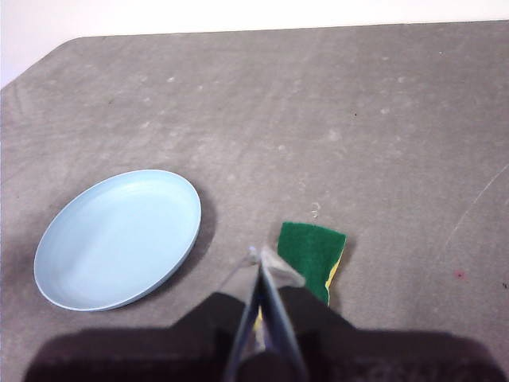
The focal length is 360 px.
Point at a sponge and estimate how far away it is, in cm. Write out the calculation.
Pixel: (312, 248)
Opposite edges: (278, 252), (337, 269)
Apparent size = √((337 − 278)² + (269 − 252)²) = 61 px
Physical size ≈ 6.0 cm
Distance = focal length × physical size ÷ apparent size = 360 × 6.0 ÷ 61 = 35.4 cm
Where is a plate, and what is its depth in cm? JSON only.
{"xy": [115, 243], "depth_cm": 44.1}
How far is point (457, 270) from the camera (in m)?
0.347
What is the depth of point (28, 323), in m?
0.392
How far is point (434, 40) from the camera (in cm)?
63.3
